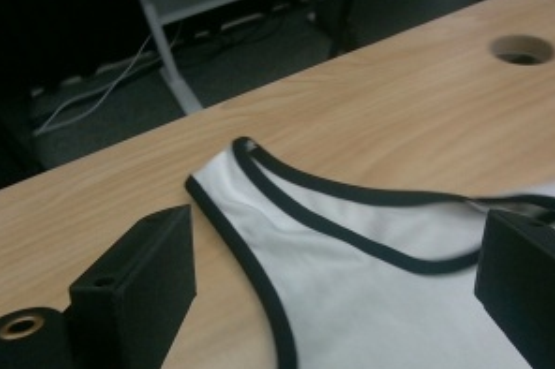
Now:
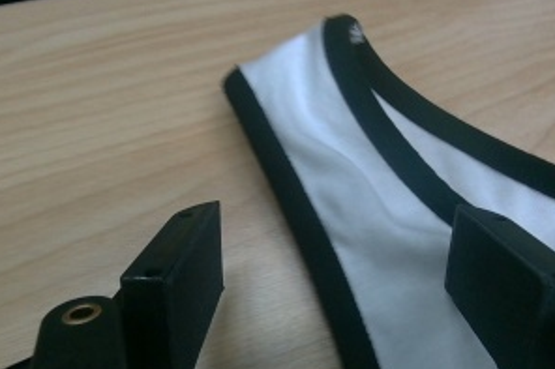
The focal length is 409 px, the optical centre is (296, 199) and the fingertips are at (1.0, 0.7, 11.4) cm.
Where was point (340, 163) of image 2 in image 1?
[250, 210]
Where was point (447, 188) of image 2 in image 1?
[309, 211]
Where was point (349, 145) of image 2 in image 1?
[255, 200]
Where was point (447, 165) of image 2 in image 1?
[310, 200]
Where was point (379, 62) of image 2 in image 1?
[269, 156]
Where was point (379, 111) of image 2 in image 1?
[268, 181]
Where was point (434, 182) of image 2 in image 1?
[301, 209]
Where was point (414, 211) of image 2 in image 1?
[292, 225]
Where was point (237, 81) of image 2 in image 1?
[191, 182]
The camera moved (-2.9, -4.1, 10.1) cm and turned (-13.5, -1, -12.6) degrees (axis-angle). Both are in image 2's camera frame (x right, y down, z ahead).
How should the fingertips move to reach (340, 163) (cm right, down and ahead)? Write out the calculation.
Match in image 1: (250, 210)
Lens distortion: small
With the camera's turn undone = (250, 210) rotated by (13.5, 1, 12.6) degrees = (266, 103)
Shift in x = 266 - 340 = -74 px
Pixels from centre = 266 - 296 = -30 px
Depth = (focal length * move right - pixels from centre * move ahead) / shift = (409 * (-2.9) - (-30) * 10.1) / (-74) = (-1186.1 - (-303)) / (-74) = -883.1 / (-74) = 11.9 cm
Right of the camera = (x - centre x) * depth / focal length = (340 - 296) * 11.9 / 409 = 1.3 cm
Down from the camera = (y - centre y) * depth / focal length = (163 - 199) * 11.9 / 409 = -1.0 cm
Offset = (right, down, depth) - fingertips = (1.3, -1.0, 11.9) - (1.0, 0.7, 11.4) = (0.3, -1.7, 0.5) cm
Between the fingers? maybe
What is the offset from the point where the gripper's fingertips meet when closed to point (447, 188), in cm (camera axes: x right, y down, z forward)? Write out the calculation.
Match in image 1: (309, 211)
Lens distortion: small
With the camera's turn undone = (309, 211) rotated by (13.5, 1, 12.6) degrees = (324, 118)
Shift in x = 324 - 447 = -123 px
Pixels from centre = 324 - 296 = 28 px
Depth = (focal length * move right - pixels from centre * move ahead) / shift = (409 * (-2.9) - 28 * 10.1) / (-123) = (-1186.1 - 282.8) / (-123) = -1468.9 / (-123) = 11.9 cm
Right of the camera = (x - centre x) * depth / focal length = (447 - 296) * 11.9 / 409 = 4.4 cm
Down from the camera = (y - centre y) * depth / focal length = (188 - 199) * 11.9 / 409 = -0.3 cm
Offset = (right, down, depth) - fingertips = (4.4, -0.3, 11.9) - (1.0, 0.7, 11.4) = (3.4, -1.0, 0.5) cm
Between the fingers? maybe
